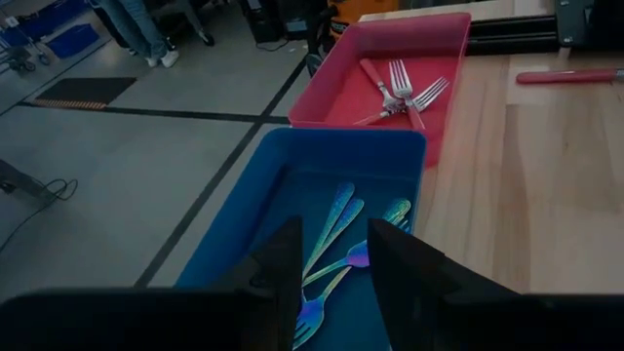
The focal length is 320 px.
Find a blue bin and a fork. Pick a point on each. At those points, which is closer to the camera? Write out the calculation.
Blue bin: pixel (79, 37), depth ≈ 408.6 cm
Fork: pixel (402, 86), depth ≈ 46.5 cm
Comparison: 46.5 < 408.6
Closer to the camera: fork
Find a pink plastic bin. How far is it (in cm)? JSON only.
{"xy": [423, 39], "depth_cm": 49.4}
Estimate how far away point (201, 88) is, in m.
2.57
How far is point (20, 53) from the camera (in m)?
3.99
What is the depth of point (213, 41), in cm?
316.9
